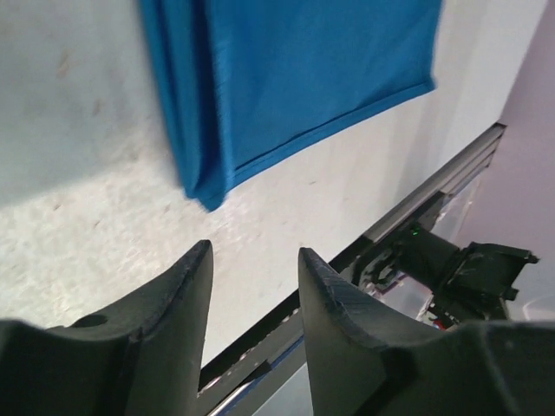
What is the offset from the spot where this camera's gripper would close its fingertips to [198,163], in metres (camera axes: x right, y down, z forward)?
(-0.027, -0.039, 0.020)

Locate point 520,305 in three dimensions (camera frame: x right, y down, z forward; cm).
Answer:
(23.3, 9.4, 36.7)

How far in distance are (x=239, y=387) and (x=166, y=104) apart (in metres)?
0.291

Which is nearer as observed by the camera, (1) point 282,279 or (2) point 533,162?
(1) point 282,279

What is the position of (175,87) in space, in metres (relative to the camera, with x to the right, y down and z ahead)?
(-0.041, -0.049, 0.148)

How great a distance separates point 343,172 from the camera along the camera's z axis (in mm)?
305

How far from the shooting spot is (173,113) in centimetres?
15.5

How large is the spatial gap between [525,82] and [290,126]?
21.27 inches

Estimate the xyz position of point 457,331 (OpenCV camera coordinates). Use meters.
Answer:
(0.017, 0.012, 0.036)

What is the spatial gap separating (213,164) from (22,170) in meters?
0.077

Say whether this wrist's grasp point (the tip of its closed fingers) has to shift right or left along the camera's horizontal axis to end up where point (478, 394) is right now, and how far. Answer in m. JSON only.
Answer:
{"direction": "right", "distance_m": 0.027}

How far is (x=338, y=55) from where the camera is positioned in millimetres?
223

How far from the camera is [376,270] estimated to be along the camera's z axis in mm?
454

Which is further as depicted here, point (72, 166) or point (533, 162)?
point (533, 162)

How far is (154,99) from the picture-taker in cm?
15.3

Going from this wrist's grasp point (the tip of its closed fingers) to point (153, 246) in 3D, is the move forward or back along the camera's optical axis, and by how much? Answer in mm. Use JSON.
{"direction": "forward", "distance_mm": 41}

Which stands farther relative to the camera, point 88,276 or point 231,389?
point 231,389

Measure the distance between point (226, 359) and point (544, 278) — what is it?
313mm

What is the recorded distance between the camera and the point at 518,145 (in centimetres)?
63.4

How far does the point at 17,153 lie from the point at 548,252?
0.796m

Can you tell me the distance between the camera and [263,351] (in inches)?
13.69

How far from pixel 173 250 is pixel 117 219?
44 mm

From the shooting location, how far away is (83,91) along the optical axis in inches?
5.14

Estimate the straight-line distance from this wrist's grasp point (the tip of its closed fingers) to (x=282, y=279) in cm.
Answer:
17.0

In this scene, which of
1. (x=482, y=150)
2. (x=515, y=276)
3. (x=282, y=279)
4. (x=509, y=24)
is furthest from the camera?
(x=482, y=150)

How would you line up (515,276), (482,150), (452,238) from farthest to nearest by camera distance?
1. (452,238)
2. (482,150)
3. (515,276)

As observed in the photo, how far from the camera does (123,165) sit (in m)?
0.156
